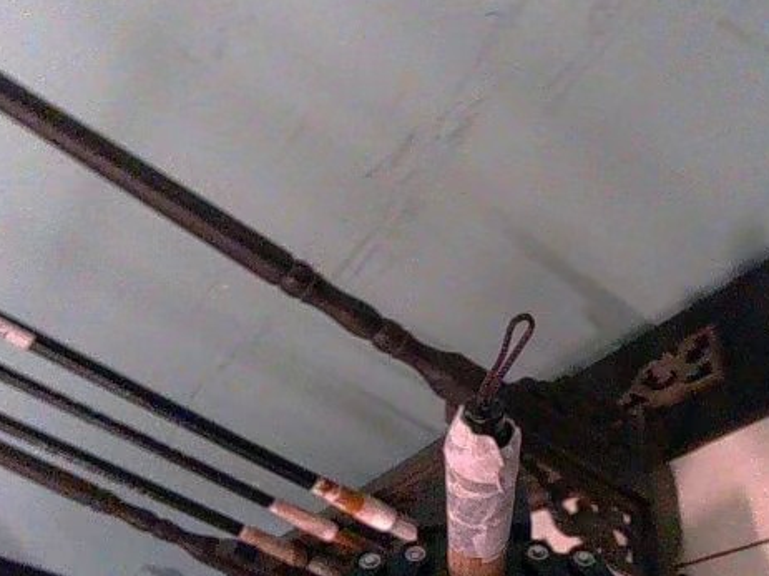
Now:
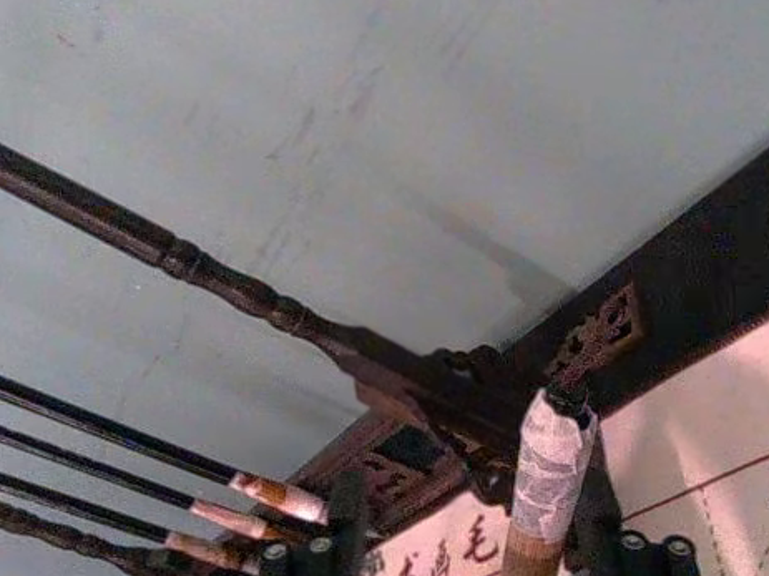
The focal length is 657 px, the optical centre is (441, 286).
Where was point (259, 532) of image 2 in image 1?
[331, 534]
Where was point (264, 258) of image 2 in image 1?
[350, 269]
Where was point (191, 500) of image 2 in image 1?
[271, 499]
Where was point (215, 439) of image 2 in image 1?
[278, 434]
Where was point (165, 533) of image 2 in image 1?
[239, 526]
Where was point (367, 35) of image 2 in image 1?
[476, 67]
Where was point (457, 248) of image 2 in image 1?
[538, 274]
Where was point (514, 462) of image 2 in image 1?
[591, 495]
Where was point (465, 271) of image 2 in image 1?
[543, 296]
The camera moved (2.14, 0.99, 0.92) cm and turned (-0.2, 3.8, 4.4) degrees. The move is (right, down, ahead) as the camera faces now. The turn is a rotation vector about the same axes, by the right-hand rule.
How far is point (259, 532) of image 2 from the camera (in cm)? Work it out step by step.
In image 1: (331, 534)
Lens distortion: small
Without the rotation = (331, 534) rotated by (0.2, -3.8, -4.4) degrees = (305, 544)
Disparity in x = 305 - 259 = 46 px
Pixels from centre = 305 - 441 = -136 px
Depth = (focal length * move right - pixels from centre * move ahead) / disparity = (657 * 2.14 - (-136) * 0.92) / 46 = (1405.98 - (-125.12)) / 46 = 1531.1 / 46 = 33.3 cm
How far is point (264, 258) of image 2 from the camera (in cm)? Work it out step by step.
In image 1: (350, 269)
Lens distortion: small
Without the rotation = (350, 269) rotated by (0.2, -3.8, -4.4) degrees = (304, 275)
Disparity in x = 304 - 264 = 40 px
Pixels from centre = 304 - 441 = -137 px
Depth = (focal length * move right - pixels from centre * move ahead) / disparity = (657 * 2.14 - (-137) * 0.92) / 40 = (1405.98 - (-126.04)) / 40 = 1532.02 / 40 = 38.3 cm
